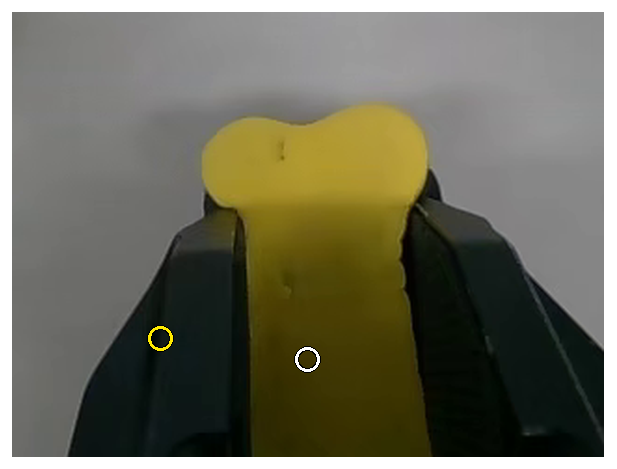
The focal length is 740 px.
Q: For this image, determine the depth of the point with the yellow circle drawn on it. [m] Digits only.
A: 0.07
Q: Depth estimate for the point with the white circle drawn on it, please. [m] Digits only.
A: 0.09
